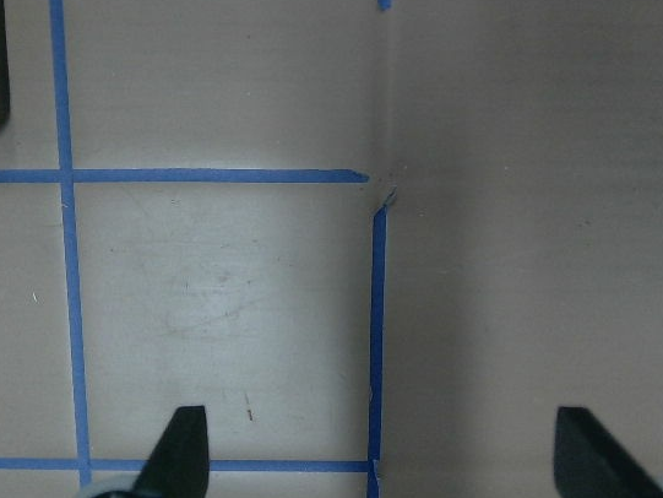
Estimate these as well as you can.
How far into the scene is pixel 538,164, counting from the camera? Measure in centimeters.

Looks like 44 cm.

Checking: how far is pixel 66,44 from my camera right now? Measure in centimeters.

I'd estimate 41 cm.

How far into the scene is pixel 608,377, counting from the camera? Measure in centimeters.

Approximately 47 cm.

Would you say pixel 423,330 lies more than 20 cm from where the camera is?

yep

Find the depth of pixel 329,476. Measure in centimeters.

Pixel 329,476 sits about 48 cm away.

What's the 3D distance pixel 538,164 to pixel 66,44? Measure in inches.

The distance is about 14 in.

